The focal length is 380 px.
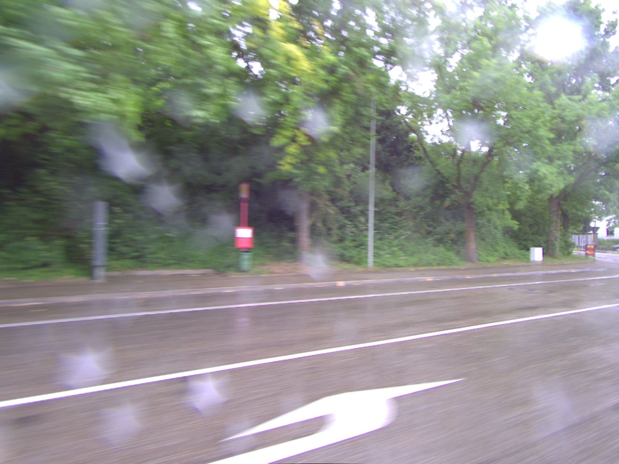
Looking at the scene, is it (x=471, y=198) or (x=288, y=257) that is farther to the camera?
(x=471, y=198)

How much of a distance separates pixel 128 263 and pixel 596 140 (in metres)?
28.0

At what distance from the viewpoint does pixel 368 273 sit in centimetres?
1496

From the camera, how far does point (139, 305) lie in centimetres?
1379

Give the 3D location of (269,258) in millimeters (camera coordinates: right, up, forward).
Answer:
(-1712, -1087, 16259)

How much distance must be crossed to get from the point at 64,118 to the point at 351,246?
47.3ft

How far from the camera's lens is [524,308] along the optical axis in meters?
7.65

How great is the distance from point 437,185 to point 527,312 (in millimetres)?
20144

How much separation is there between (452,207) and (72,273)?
71.3ft

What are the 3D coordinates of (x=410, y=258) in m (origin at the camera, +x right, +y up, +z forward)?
(5.11, -1.30, 19.12)

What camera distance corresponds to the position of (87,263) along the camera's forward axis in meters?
12.7

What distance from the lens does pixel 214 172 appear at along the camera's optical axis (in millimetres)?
17447

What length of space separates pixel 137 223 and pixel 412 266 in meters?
12.2

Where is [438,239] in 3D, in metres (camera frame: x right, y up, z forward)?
(8.13, -0.43, 23.78)

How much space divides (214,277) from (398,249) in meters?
9.92

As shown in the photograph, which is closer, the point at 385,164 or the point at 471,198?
the point at 471,198

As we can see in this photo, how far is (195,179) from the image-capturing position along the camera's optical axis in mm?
17190

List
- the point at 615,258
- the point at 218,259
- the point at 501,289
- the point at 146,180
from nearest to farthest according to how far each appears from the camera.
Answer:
1. the point at 501,289
2. the point at 218,259
3. the point at 146,180
4. the point at 615,258

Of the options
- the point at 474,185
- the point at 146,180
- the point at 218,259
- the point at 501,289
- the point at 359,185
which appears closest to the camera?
the point at 501,289

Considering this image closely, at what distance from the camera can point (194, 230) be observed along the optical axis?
57.1 feet

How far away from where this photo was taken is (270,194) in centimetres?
1936

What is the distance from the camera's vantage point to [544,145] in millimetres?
15288
